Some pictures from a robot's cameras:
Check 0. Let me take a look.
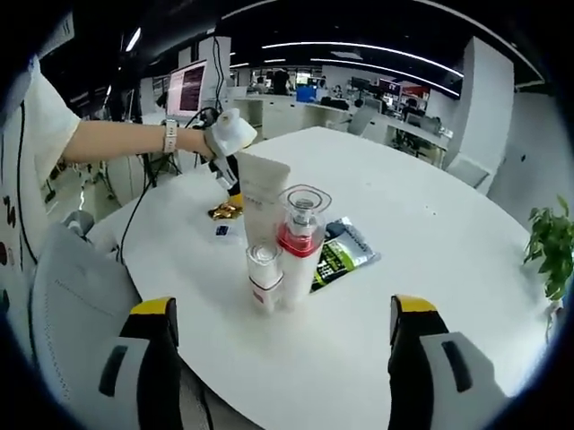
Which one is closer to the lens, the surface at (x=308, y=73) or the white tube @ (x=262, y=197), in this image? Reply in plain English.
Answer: Pretty sure it's the white tube @ (x=262, y=197).
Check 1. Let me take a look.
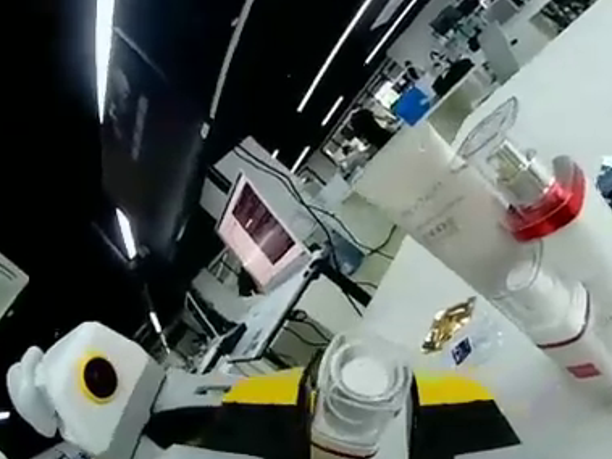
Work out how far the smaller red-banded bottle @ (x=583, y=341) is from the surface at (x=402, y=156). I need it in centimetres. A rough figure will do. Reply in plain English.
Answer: They're about 12 cm apart.
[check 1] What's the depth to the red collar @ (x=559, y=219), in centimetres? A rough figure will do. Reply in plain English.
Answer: About 11 cm.
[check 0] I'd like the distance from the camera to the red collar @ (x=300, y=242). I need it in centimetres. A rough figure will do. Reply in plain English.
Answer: Maybe 16 cm.
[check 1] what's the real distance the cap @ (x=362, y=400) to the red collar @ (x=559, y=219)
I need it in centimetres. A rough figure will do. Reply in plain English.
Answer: About 10 cm.
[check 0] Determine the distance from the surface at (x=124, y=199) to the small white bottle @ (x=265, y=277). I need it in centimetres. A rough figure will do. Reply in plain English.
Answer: Around 183 cm.
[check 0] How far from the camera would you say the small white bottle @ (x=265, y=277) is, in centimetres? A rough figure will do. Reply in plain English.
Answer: 17 cm.
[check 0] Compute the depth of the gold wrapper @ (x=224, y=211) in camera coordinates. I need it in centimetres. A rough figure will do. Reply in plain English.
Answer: It's 39 cm away.
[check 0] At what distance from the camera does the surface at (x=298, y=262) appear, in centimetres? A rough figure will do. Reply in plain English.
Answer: Estimated at 17 cm.
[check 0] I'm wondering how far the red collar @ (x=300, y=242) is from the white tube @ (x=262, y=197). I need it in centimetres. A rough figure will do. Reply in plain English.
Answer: ~5 cm
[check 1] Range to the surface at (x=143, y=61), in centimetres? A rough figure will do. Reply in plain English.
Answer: That's 56 cm.
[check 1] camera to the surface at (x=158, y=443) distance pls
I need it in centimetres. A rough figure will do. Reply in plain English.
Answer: Close to 16 cm.
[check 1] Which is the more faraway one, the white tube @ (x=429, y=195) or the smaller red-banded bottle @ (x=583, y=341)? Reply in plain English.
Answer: Looks like the white tube.
